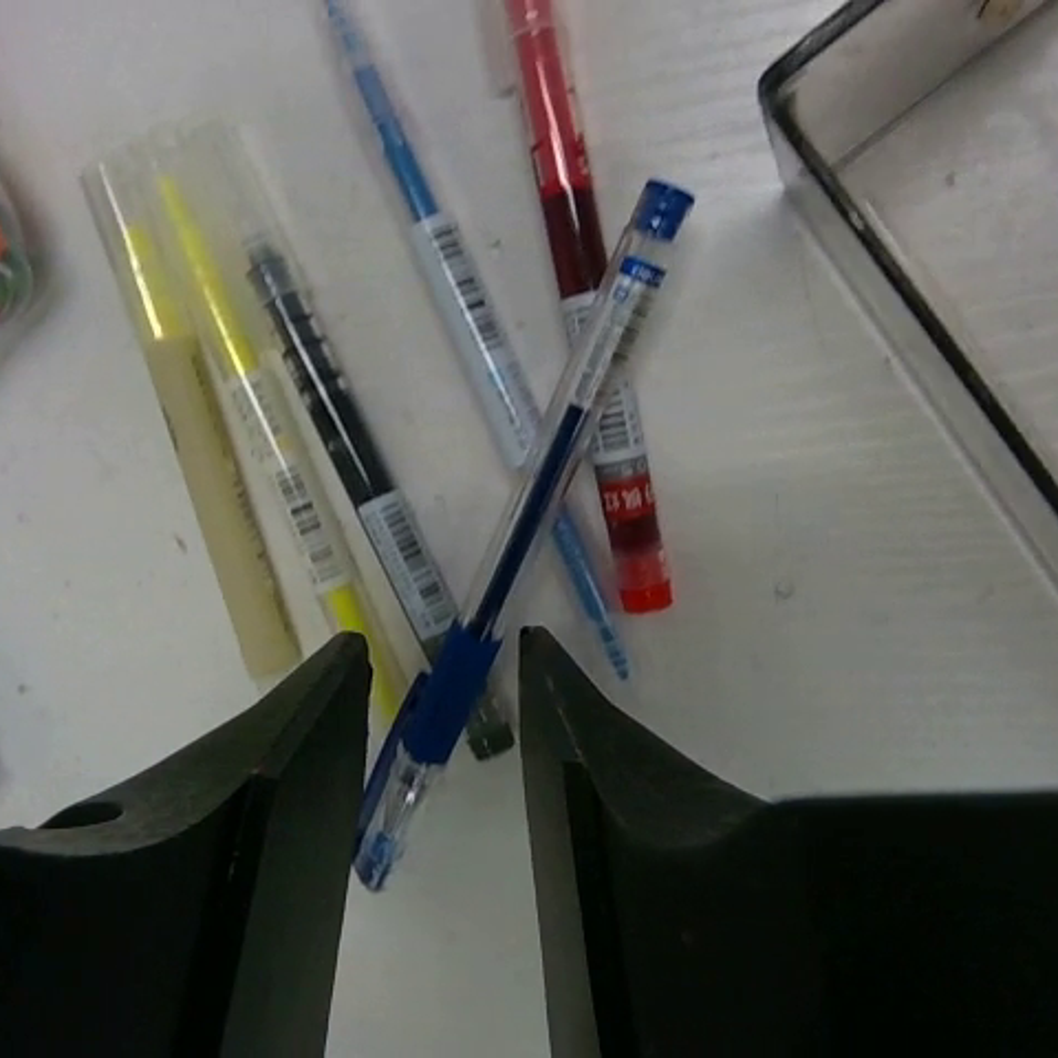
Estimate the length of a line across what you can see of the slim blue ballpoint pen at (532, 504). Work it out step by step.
Physical size ≈ 14.8 cm
Opposite edges: (360, 874), (680, 189)
Size in the image = √((680 − 360)² + (874 − 189)²) = 756 px
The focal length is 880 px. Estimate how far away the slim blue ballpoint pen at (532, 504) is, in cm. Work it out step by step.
Depth = focal length × physical size ÷ size in the image = 880 × 14.8 ÷ 756 = 17.2 cm
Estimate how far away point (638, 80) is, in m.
0.147
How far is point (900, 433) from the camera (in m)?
0.144
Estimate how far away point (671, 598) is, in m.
0.160
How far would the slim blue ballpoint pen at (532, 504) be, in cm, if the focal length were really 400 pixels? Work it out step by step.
Depth = focal length × physical size ÷ size in the image = 400 × 14.8 ÷ 756 = 7.8 cm
